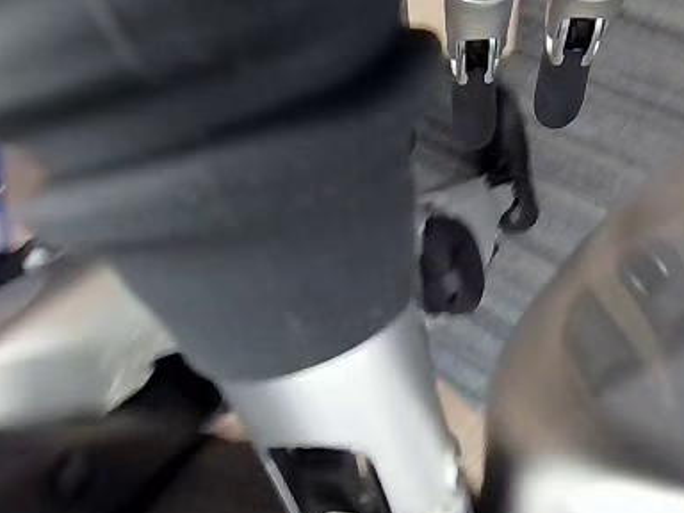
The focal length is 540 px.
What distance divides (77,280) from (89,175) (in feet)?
0.29

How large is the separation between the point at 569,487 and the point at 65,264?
12.5 cm

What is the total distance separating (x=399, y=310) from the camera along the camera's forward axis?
0.07m

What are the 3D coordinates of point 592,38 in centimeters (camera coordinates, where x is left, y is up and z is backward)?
(-8.1, 7.1, -16.9)

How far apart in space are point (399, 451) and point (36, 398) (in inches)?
3.44

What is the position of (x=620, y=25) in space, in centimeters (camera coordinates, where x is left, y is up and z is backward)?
(-31.6, 26.2, -58.8)

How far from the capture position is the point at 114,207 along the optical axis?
5.5cm

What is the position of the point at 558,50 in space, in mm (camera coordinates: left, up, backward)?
(-74, 71, -180)

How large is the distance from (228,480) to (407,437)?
48mm

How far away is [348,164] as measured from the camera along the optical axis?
5.7 cm

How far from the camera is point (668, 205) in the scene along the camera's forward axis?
0.08 meters

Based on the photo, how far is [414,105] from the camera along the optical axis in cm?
6.0

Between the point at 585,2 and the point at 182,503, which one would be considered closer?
the point at 182,503

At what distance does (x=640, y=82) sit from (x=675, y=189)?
1.992 ft

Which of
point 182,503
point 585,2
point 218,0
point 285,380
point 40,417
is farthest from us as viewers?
point 585,2

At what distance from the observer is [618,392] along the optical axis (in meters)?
0.07

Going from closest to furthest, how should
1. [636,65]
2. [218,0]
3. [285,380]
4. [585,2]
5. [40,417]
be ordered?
[218,0] < [285,380] < [40,417] < [585,2] < [636,65]

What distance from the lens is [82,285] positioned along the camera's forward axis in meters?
0.13

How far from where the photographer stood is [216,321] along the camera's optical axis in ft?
0.21

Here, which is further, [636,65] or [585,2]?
[636,65]

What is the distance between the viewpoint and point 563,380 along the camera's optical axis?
2.91 inches

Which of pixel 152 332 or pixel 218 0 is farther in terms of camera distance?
pixel 152 332

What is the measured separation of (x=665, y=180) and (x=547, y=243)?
0.66 metres
